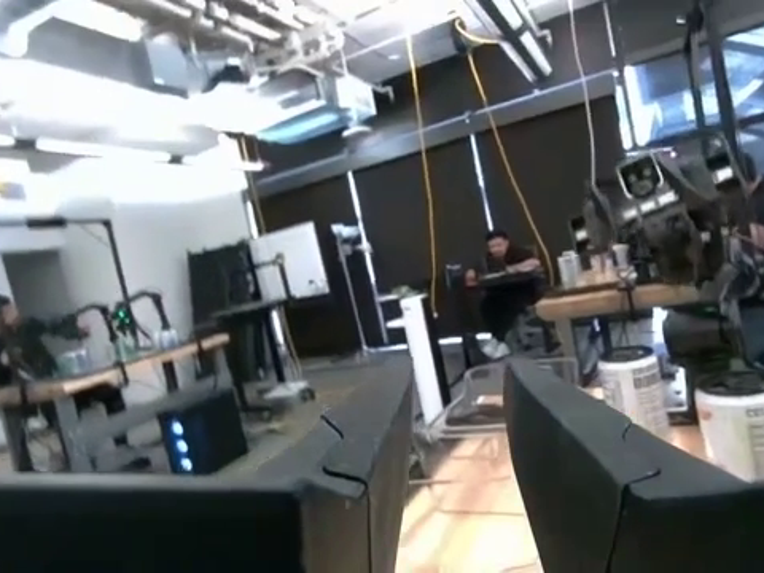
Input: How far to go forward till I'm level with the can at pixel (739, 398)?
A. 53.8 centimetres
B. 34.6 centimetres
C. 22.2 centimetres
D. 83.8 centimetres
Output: C
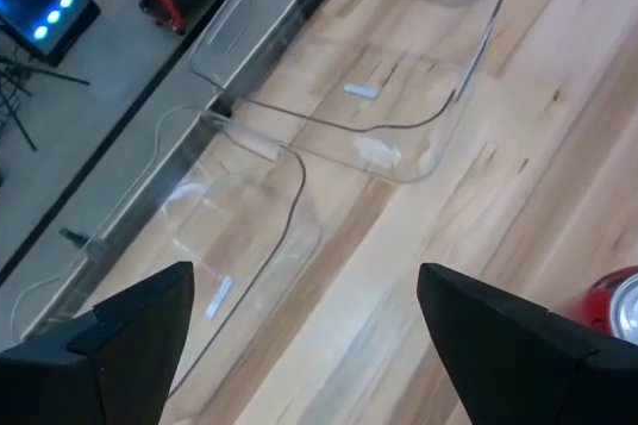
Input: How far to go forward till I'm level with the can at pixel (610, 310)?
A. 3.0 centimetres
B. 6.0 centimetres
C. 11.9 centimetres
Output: B
